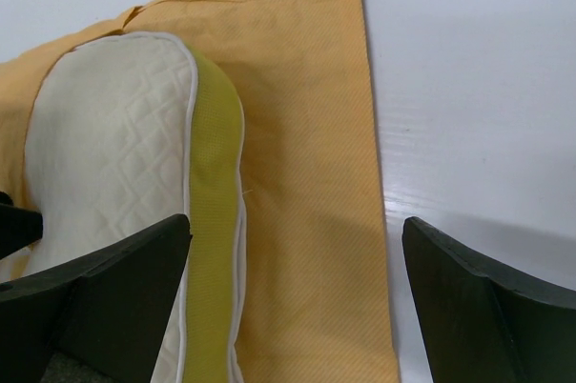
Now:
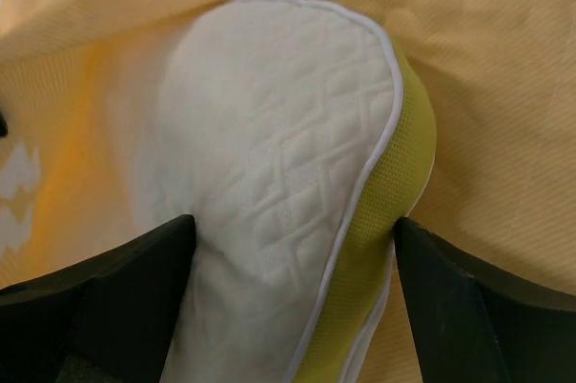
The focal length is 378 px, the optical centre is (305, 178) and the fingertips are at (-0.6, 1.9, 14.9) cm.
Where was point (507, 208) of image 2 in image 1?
[304, 132]
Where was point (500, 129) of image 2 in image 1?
[283, 87]
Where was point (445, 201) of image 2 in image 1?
[270, 145]
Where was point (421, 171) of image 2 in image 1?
[232, 114]
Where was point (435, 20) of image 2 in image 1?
[224, 34]
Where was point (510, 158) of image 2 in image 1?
[295, 102]
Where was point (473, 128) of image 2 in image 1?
[268, 92]
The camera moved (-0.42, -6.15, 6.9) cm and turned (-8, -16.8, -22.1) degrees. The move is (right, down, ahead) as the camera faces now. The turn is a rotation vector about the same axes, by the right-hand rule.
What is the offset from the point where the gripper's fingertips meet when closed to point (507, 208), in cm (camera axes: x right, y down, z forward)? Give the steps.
Match in image 1: (304, 132)
Lens distortion: small
Without the rotation = (304, 132) rotated by (8, 16.8, 22.1) degrees = (447, 100)
Parallax in y = 100 - 208 = -108 px
Pixels from centre = 100 - 178 = -78 px
Depth = (focal length × move down - pixels from centre × move ahead) / parallax = (378 × (-6.15) - (-78) × 6.9) / (-108) = (-2324.7 - (-538.2)) / (-108) = -1786.5 / (-108) = 16.5 cm
Right of the camera ≈ 9.0 cm
Down from the camera ≈ 1.3 cm
Offset = (right, down, depth) - fingertips = (9.0, 1.3, 16.5) - (-0.6, 1.9, 14.9) = (9.6, -0.6, 1.6) cm
Is that point where the fingertips would close? no
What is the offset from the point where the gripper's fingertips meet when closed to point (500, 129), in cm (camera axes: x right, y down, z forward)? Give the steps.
Match in image 1: (283, 87)
Lens distortion: small
Without the rotation = (283, 87) rotated by (8, 16.8, 22.1) degrees = (445, 45)
Parallax in y = 45 - 129 = -84 px
Pixels from centre = 45 - 178 = -133 px
Depth = (focal length × move down - pixels from centre × move ahead) / parallax = (378 × (-6.15) - (-133) × 6.9) / (-84) = (-2324.7 - (-917.7)) / (-84) = -1407 / (-84) = 16.8 cm
Right of the camera = (x - centre x) × depth / focal length = (500 - 305) × 16.8 / 378 = 8.7 cm
Down from the camera = (y - centre y) × depth / focal length = (129 - 178) × 16.8 / 378 = -2.2 cm
Offset = (right, down, depth) - fingertips = (8.7, -2.2, 16.8) - (-0.6, 1.9, 14.9) = (9.3, -4.1, 1.9) cm
Is that point where the fingertips would close? no
